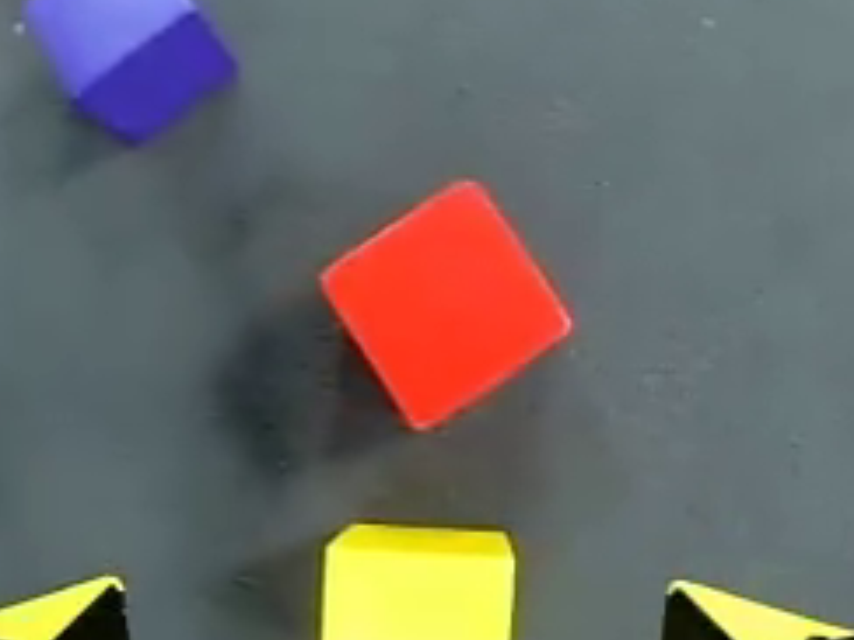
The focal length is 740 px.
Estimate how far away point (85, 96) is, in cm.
12.8
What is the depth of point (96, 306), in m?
0.153
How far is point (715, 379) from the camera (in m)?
0.137
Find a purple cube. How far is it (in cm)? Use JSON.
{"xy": [131, 33], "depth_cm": 12.6}
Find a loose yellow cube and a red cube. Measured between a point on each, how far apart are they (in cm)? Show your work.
Loose yellow cube: pixel (425, 582), depth ≈ 10.9 cm
Red cube: pixel (446, 306), depth ≈ 11.3 cm
Offset in the image plane ≈ 4.3 cm
Depth offset = 11.3 − 10.9 = 0.4 cm
Total distance = √(offset in the image plane² + depth offset²) = √(4.3² + 0.4²) = 4.3 cm
